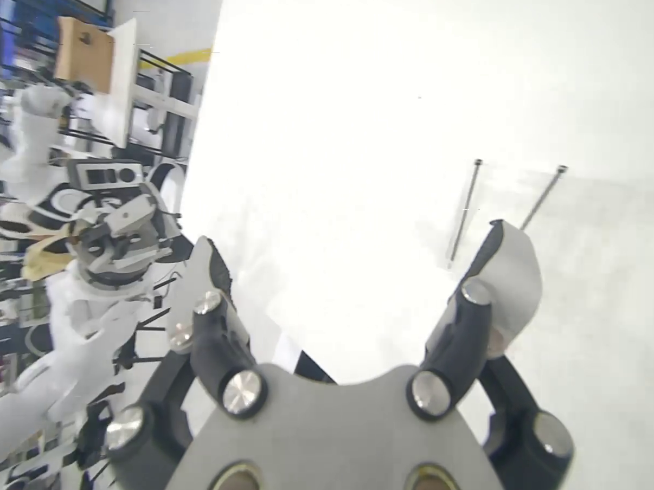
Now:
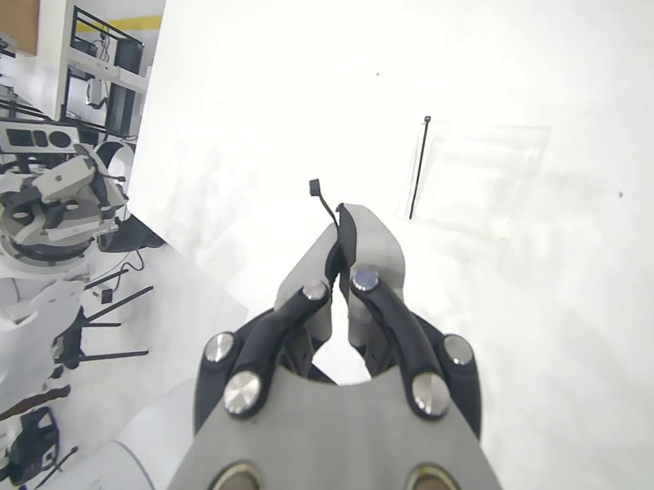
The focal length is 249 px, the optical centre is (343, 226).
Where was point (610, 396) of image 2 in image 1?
out of view
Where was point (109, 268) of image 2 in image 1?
[161, 277]
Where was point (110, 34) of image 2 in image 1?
[166, 69]
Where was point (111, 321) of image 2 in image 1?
[161, 326]
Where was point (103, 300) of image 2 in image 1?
[155, 306]
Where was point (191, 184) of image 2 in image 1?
[234, 208]
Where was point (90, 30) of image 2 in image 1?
[150, 67]
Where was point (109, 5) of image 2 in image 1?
[166, 42]
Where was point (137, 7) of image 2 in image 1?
[189, 43]
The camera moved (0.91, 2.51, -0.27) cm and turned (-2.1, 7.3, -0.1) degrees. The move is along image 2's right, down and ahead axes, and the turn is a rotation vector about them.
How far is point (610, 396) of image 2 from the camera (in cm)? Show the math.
In image 1: out of view, so can't triangulate
Depth by eye ≈ 18.9 cm
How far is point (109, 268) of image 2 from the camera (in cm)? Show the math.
In image 1: (161, 277)
Lens distortion: too large to triangulate
Depth by eye ≈ 217.2 cm
